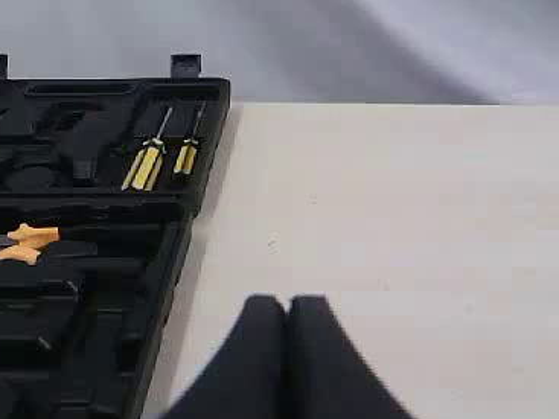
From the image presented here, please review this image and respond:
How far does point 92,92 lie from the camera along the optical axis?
687 millimetres

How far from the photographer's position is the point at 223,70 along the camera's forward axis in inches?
45.32

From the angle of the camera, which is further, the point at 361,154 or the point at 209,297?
the point at 361,154

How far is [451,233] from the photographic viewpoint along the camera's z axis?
50.7 centimetres

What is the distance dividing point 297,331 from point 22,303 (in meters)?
0.350

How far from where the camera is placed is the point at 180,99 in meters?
0.686

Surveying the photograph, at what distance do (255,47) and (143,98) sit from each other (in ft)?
1.589

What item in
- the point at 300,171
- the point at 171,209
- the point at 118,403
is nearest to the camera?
the point at 118,403

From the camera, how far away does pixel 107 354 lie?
15.03 inches

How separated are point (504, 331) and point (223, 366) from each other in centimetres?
35.8

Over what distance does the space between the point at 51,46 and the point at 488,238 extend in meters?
0.857

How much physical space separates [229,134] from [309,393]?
0.576 m

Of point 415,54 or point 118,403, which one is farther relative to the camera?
point 415,54

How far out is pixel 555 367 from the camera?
39.6cm

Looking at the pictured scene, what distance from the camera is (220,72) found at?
115.2 centimetres

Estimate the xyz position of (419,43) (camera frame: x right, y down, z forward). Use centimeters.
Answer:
(20.8, -24.7, 110.7)

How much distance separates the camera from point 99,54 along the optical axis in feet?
3.768

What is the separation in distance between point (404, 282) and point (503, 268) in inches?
2.49

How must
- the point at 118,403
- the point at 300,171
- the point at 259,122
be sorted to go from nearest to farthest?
the point at 118,403 → the point at 300,171 → the point at 259,122

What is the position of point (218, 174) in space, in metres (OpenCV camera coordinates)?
(-0.048, -0.028, 0.593)

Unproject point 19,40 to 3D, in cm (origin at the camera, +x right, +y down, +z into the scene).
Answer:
(-40.4, -26.2, 114.8)

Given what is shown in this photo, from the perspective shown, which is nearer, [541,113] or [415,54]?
[541,113]

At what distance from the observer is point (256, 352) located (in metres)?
0.096
